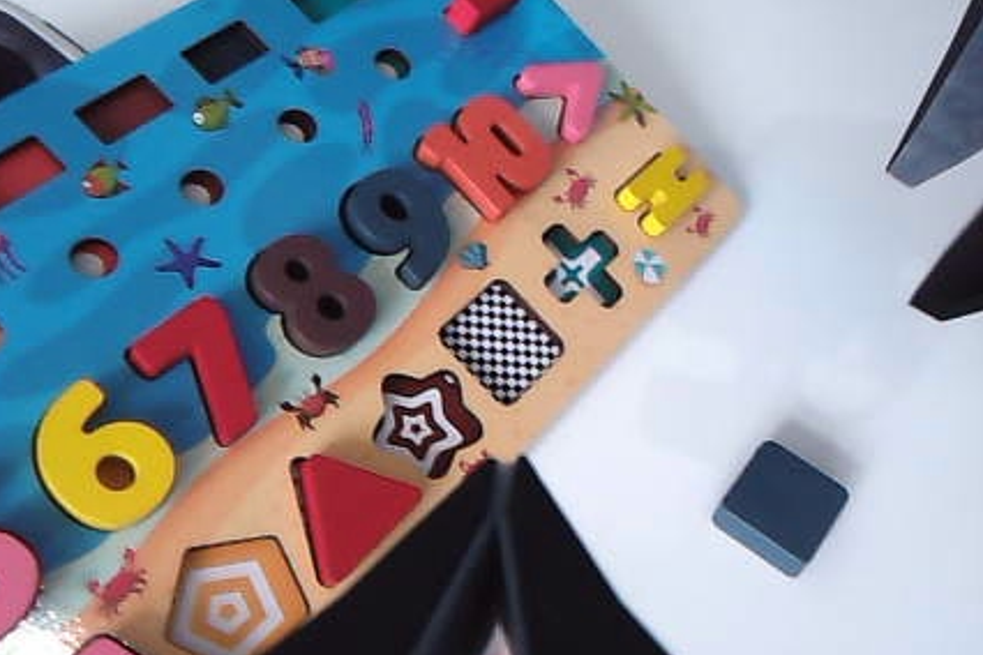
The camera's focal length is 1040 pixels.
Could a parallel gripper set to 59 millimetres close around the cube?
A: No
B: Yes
B: Yes
